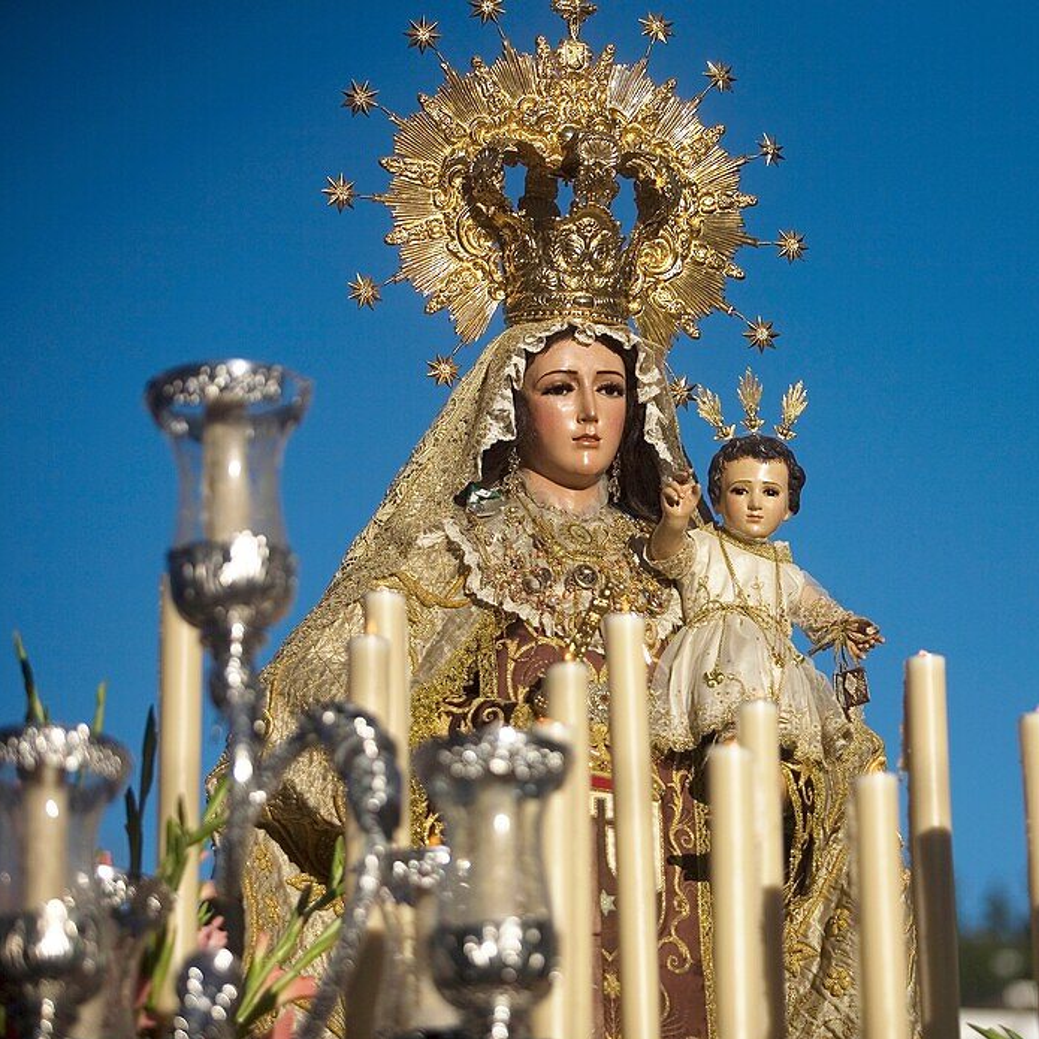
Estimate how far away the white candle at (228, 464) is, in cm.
220.5
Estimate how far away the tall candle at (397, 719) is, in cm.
251.8
